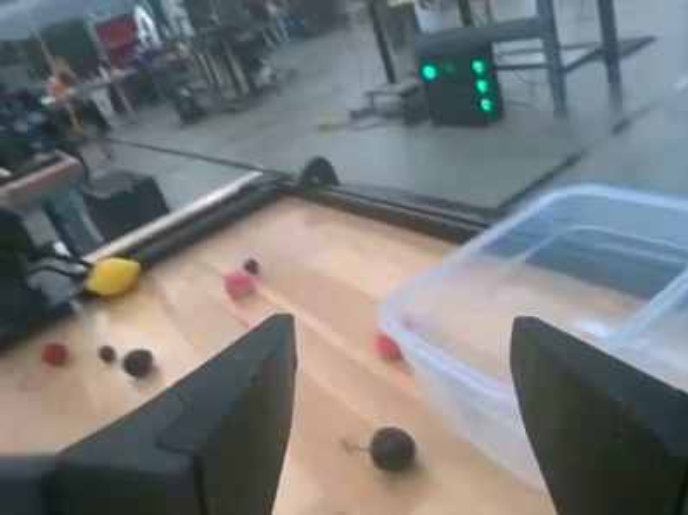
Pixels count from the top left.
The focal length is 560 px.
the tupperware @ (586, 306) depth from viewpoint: 15 inches.
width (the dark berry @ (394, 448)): 1 inch.
